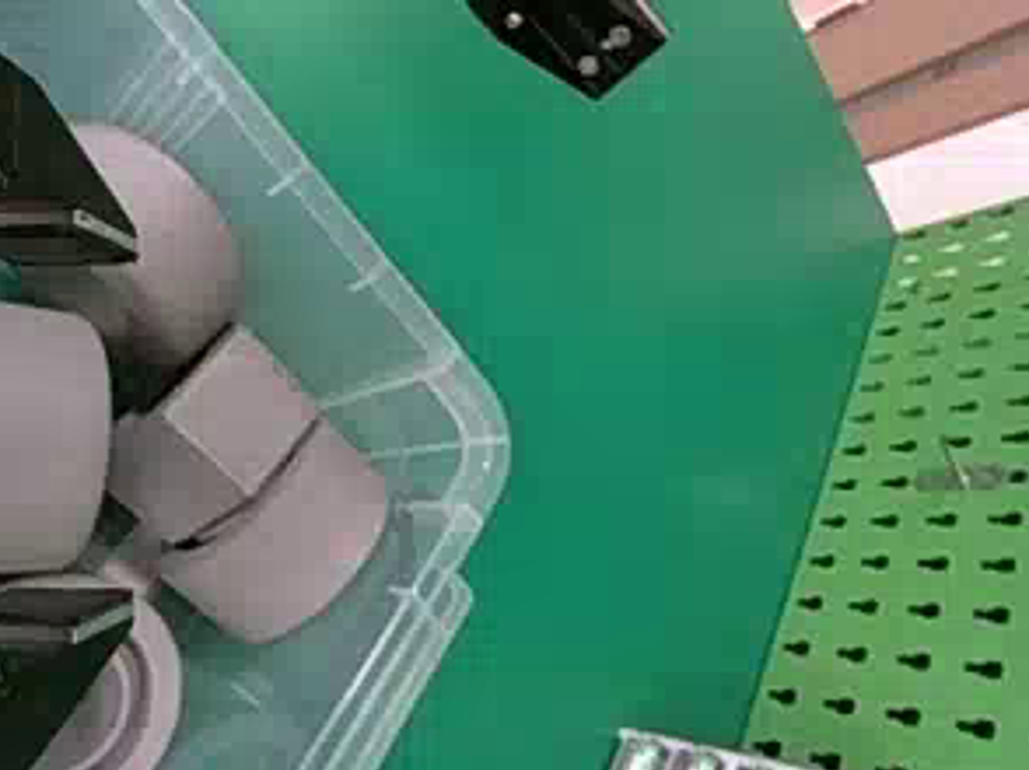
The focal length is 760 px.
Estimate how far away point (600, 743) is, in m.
0.552
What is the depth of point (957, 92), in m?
1.593
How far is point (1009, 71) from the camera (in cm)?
152.6
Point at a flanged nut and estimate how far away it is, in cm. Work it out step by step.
Location: (285, 526)
Edges: (206, 614), (373, 470)
Size in the image = sqrt((373 - 206)**2 + (614 - 470)**2) = 221 px
Actual size ~ 9.3 cm
Depth = focal length * actual size / size in the image = 760 * 9.3 / 221 = 32.0 cm
